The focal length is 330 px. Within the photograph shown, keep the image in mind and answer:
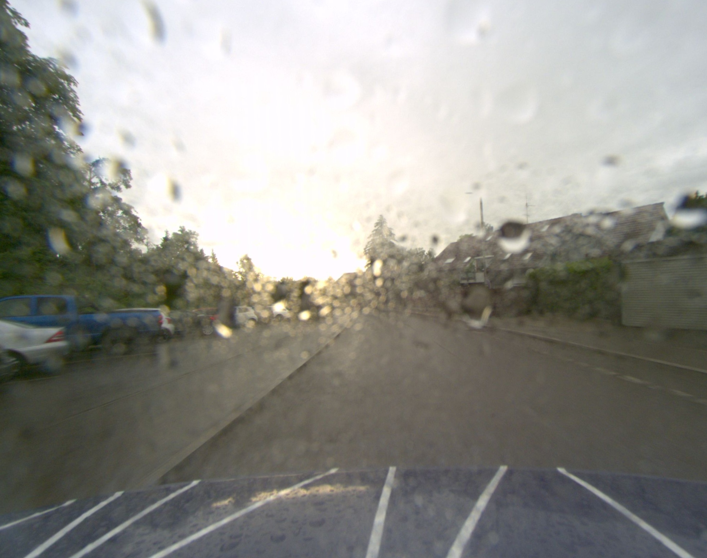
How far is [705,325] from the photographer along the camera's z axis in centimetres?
830

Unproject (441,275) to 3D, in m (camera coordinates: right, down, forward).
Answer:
(9.91, -0.41, 35.53)

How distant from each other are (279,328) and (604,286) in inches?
724

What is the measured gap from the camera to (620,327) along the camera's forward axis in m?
10.2

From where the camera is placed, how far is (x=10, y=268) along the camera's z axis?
1878 centimetres

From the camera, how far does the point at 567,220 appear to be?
28.2 m

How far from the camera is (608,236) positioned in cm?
2249

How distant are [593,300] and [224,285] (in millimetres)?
33144

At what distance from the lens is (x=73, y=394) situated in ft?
22.8

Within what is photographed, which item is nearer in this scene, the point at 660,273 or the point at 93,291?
the point at 660,273

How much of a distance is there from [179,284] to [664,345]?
37886 millimetres

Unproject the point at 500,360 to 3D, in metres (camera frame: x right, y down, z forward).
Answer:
(3.74, 2.05, 7.73)

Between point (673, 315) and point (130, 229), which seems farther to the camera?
point (130, 229)

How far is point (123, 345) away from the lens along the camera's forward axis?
11360 millimetres

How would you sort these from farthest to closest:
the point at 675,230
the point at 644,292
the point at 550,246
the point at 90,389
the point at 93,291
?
the point at 550,246 → the point at 93,291 → the point at 675,230 → the point at 644,292 → the point at 90,389

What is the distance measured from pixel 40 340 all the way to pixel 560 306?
66.2ft

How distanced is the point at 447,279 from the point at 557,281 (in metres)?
16.6

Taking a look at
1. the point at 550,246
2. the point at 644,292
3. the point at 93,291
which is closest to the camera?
the point at 644,292

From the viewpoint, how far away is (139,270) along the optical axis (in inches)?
1401

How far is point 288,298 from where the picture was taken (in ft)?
116

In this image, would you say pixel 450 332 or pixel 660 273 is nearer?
pixel 660 273

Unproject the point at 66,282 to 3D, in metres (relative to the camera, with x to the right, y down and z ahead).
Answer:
(-17.43, 0.39, 22.68)

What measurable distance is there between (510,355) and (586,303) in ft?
31.2
